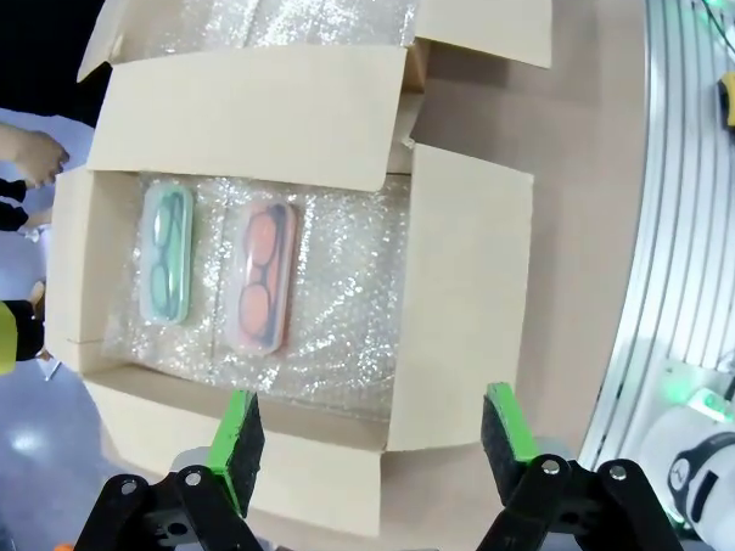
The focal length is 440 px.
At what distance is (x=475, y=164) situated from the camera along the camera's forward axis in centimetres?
34.9

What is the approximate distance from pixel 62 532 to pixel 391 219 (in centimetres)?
260.7

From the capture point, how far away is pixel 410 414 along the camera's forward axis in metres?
0.337

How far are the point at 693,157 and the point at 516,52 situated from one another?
38.2 cm

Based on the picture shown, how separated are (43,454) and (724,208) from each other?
2.755m

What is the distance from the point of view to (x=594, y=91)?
397 millimetres

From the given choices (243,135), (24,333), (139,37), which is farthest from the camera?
(24,333)

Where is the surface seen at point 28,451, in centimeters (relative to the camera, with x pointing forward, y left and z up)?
(177.2, 186.6, -96.6)

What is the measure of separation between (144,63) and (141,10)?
0.337ft

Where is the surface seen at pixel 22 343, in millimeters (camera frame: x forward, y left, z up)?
(1370, 1383, -269)

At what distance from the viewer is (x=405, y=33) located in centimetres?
42.2

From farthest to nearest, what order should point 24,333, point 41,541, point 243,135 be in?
1. point 41,541
2. point 24,333
3. point 243,135

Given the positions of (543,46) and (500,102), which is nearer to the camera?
(543,46)

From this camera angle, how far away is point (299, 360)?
0.461 m

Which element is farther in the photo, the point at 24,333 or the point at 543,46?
the point at 24,333

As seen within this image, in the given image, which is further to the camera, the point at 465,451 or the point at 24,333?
the point at 24,333

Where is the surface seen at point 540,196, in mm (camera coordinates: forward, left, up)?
(410, -172, 79)

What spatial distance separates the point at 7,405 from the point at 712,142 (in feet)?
9.884

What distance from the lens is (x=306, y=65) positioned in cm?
35.9

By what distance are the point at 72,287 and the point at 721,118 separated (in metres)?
0.911

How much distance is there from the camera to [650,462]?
46.2 centimetres

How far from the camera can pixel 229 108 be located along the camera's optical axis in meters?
0.387

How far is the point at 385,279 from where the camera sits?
1.453 ft
